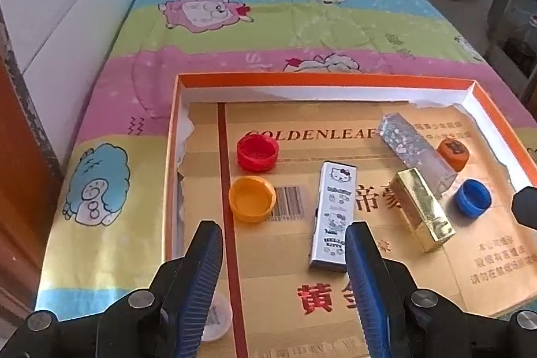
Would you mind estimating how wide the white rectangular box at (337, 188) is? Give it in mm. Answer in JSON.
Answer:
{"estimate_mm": 24}
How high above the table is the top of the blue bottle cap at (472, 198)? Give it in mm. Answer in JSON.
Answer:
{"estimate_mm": 15}
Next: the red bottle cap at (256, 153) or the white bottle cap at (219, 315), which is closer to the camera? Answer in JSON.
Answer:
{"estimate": "white bottle cap"}
